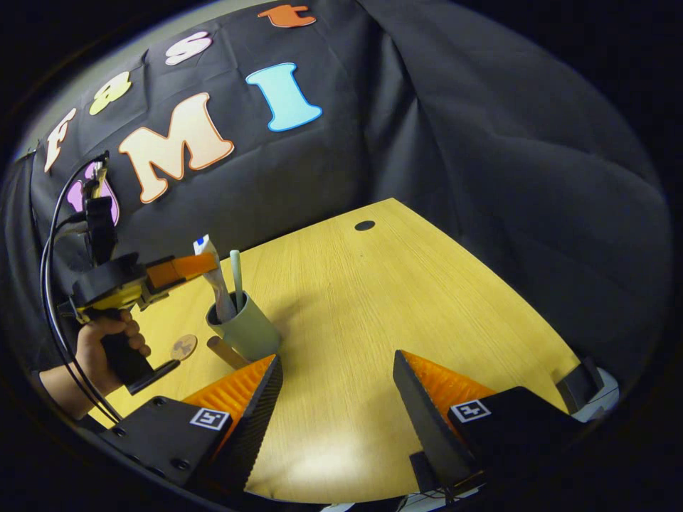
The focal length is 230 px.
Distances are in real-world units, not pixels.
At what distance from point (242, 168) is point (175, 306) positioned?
52.3cm

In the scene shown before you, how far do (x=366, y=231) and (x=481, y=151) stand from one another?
1.543 ft

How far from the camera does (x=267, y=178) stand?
64.6 centimetres

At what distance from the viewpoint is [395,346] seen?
26.0 cm

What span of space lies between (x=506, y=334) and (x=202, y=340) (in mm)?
523

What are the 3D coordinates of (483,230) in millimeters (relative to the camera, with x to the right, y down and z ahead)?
(499, -104, 685)

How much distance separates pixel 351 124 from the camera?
2.026 ft

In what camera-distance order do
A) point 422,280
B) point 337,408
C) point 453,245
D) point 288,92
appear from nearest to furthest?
point 337,408 → point 422,280 → point 453,245 → point 288,92

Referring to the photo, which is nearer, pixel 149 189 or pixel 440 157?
pixel 149 189

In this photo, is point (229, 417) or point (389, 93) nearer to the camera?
point (229, 417)

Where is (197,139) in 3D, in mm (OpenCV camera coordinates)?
(-448, -425, 518)

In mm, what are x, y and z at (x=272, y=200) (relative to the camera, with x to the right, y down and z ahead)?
(-220, -201, 684)

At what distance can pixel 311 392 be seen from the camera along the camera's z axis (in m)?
0.233

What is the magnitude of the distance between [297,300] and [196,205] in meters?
0.530

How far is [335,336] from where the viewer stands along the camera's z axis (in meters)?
0.310

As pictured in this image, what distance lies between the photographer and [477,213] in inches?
26.78

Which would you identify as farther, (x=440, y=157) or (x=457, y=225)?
(x=457, y=225)

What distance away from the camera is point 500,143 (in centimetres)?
44.5

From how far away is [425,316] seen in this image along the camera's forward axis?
11.31 inches

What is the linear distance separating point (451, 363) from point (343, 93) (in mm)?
818

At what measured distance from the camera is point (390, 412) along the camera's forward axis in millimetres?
181

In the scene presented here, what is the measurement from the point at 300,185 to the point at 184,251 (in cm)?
49.5

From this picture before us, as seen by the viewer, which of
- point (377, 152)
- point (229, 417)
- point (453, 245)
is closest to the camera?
point (229, 417)
